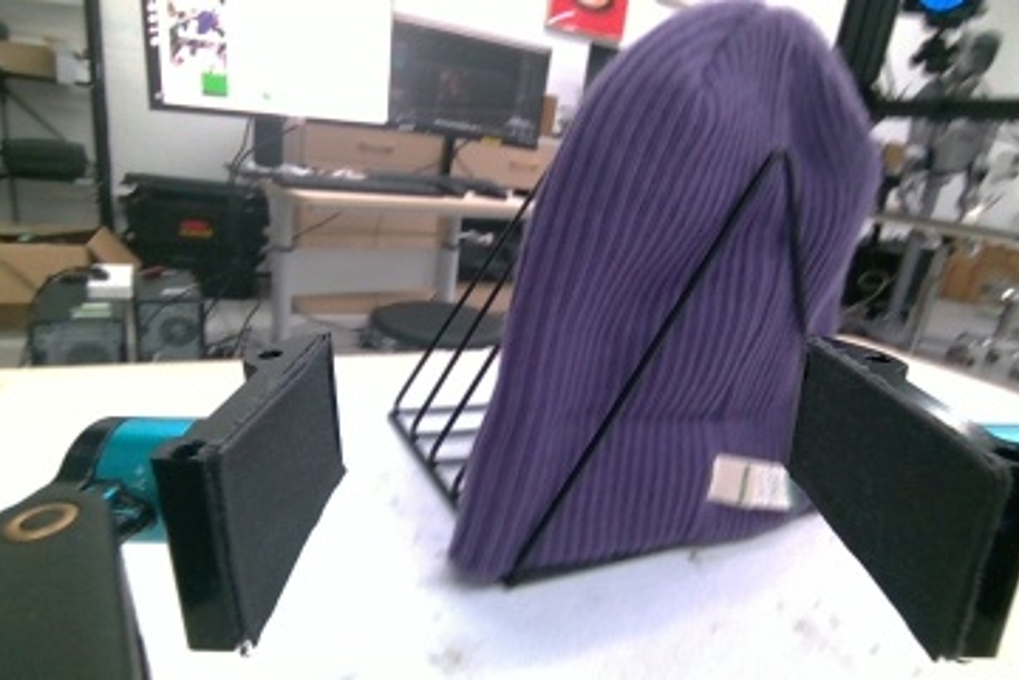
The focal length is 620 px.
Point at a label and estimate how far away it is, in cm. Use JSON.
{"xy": [748, 485], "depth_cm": 28.3}
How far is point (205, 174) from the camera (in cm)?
283.2
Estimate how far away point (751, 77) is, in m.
0.235
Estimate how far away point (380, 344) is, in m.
1.261
